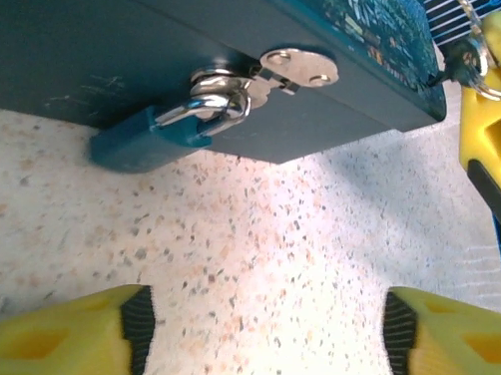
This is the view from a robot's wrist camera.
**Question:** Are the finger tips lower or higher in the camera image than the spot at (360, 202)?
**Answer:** In the camera image, the finger tips appear lower than the spot at (360, 202).

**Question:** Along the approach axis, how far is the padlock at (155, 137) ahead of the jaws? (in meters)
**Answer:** 0.020 m from the fingertips.

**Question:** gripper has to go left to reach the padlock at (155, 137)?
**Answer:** Yes

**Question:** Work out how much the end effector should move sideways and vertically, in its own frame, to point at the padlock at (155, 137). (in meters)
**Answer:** Shift 0.028 m to the left and 0.035 m up.

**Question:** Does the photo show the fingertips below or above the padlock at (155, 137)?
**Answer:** In the photo, the fingertips are below the padlock at (155, 137).

